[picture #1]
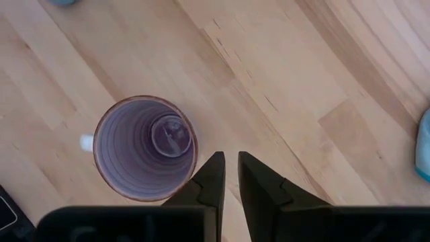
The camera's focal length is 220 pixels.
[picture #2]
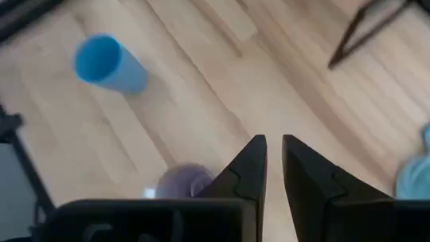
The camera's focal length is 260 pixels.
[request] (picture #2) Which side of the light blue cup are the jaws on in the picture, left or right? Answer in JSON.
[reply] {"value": "right"}
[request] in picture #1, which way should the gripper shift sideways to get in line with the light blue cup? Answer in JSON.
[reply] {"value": "right"}
